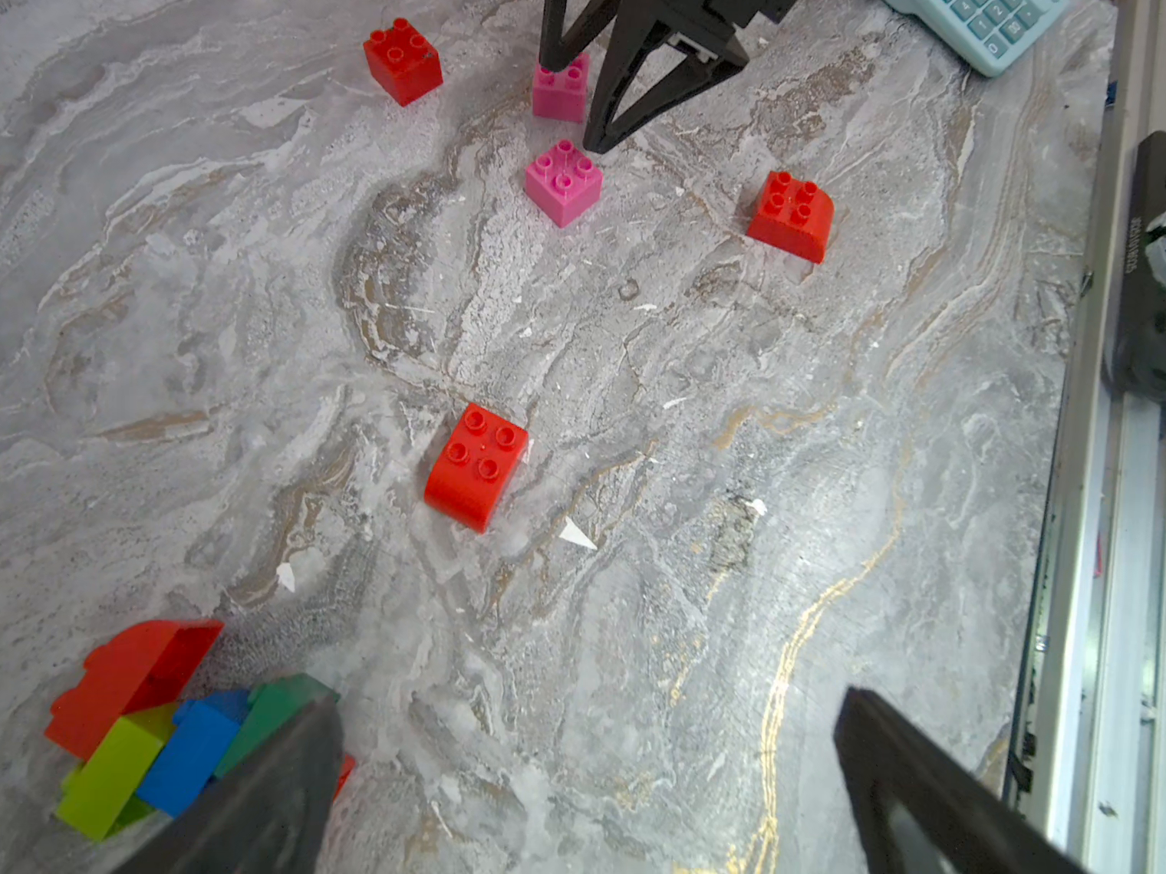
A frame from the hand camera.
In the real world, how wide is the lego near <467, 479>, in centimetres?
The lego near <467, 479>: about 3cm.
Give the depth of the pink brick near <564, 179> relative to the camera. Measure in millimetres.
It's about 282mm away.
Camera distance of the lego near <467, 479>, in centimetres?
About 23cm from the camera.
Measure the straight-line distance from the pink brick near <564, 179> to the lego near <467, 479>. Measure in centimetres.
Around 16cm.
